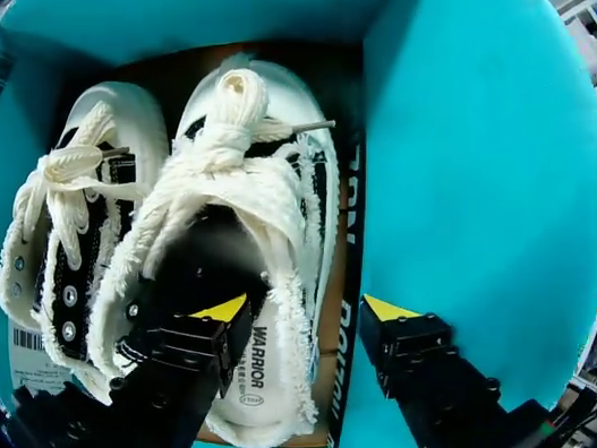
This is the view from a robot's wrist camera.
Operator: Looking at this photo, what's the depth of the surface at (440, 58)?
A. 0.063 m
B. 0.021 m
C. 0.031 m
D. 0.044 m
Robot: A. 0.063 m
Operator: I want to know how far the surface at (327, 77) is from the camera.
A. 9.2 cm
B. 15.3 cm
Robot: B. 15.3 cm
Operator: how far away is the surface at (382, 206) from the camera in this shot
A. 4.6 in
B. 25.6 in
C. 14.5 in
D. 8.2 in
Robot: A. 4.6 in
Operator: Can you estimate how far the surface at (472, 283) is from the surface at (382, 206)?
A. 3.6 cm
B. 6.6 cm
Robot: B. 6.6 cm
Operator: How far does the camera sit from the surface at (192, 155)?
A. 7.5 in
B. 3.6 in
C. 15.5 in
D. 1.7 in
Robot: B. 3.6 in
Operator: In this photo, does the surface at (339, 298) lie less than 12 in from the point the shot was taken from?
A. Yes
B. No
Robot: A. Yes
